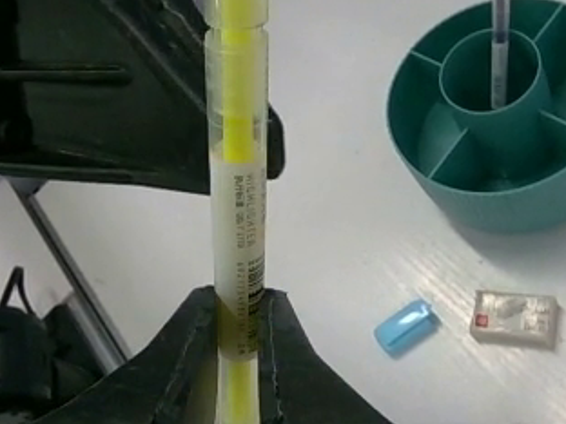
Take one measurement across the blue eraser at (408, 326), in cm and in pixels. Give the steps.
Real span ≈ 4.4 cm
Edge pixels: (380, 345), (431, 311)
Span in the image = √((431 - 380)² + (345 - 311)²) = 61 px
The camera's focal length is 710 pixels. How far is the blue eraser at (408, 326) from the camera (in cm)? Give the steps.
Depth = focal length × real span / span in the image = 710 × 4.4 / 61 = 51.2 cm
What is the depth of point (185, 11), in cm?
15.6
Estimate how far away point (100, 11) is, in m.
0.149
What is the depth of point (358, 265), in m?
0.561
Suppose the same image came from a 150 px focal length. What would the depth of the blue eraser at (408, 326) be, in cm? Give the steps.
Depth = focal length × real span / span in the image = 150 × 4.4 / 61 = 10.8 cm
